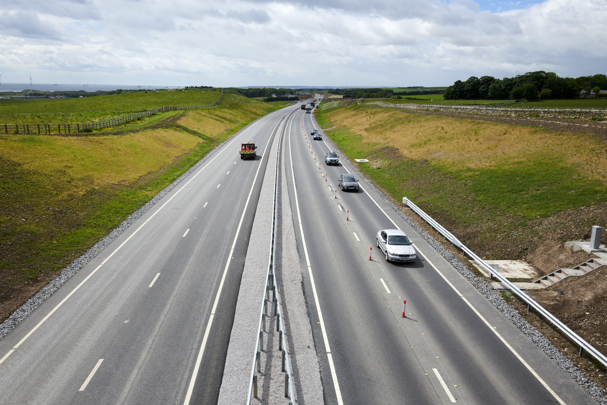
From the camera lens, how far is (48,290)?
1650 centimetres

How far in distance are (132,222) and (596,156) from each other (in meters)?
36.1

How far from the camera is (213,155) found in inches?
2044

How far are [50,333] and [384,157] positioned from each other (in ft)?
140

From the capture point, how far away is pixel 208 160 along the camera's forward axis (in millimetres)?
47812

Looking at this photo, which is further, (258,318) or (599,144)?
(599,144)

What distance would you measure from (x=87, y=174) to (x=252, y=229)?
1802 centimetres

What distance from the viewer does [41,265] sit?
1842 cm

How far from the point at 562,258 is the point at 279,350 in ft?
51.8

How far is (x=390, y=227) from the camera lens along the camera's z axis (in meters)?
25.7

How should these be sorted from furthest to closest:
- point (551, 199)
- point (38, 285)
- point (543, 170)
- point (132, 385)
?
1. point (543, 170)
2. point (551, 199)
3. point (38, 285)
4. point (132, 385)

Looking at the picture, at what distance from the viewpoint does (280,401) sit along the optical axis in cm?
1038

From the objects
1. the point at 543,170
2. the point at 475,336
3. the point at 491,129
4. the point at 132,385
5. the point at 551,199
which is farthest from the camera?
the point at 491,129

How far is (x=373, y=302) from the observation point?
16.2 metres

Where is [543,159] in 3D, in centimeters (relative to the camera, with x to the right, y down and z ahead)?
(2091, -377, 3050)

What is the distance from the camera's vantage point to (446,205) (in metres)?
29.2

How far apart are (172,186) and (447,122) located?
44122mm

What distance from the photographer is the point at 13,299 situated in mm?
15641

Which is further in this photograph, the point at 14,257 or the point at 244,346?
the point at 14,257

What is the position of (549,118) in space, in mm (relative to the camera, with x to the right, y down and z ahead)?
(30506, -10412, 43406)

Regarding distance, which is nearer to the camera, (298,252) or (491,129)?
(298,252)

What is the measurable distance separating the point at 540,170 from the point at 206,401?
2988 cm

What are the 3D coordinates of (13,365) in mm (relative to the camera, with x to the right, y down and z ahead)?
(-9847, 5531, 11852)
